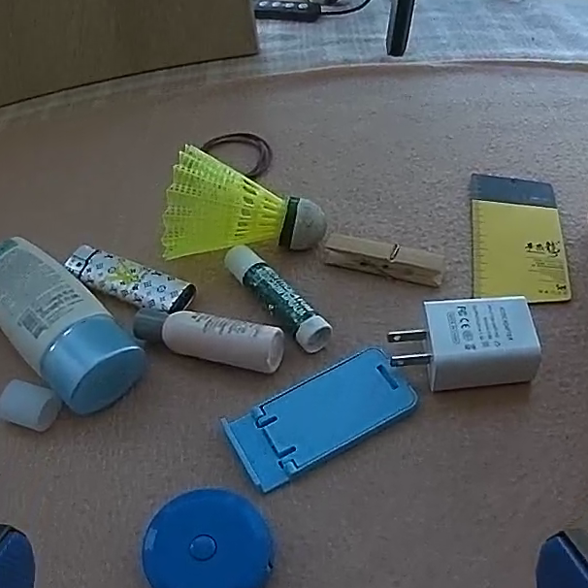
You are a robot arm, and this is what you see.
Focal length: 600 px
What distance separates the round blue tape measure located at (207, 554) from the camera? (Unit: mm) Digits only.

212

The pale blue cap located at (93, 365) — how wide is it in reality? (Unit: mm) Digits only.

42

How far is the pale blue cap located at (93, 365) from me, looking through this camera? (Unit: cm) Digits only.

25.1

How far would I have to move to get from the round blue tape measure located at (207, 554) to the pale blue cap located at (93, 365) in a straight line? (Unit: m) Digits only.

0.096

